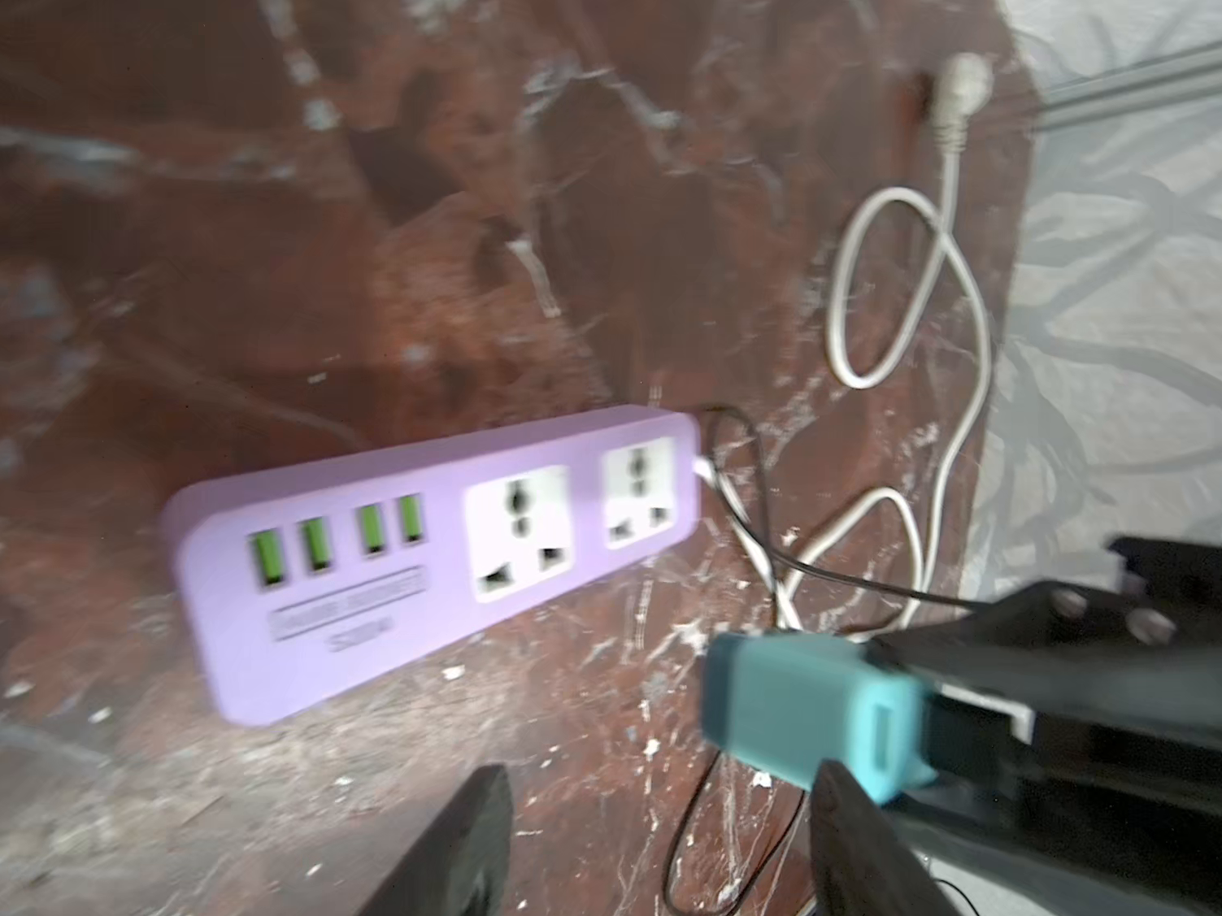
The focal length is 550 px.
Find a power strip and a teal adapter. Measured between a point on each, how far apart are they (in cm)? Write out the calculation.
Power strip: pixel (343, 562), depth ≈ 13.3 cm
Teal adapter: pixel (798, 701), depth ≈ 11.9 cm
Offset in the image plane ≈ 11.1 cm
Depth offset = 13.3 - 11.9 = 1.4 cm
Total distance = √(offset in the image plane² + depth offset²) = √(11.1² + 1.4²) = 11.2 cm
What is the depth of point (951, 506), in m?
0.569
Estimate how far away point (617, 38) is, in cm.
19.7
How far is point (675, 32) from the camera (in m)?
0.215
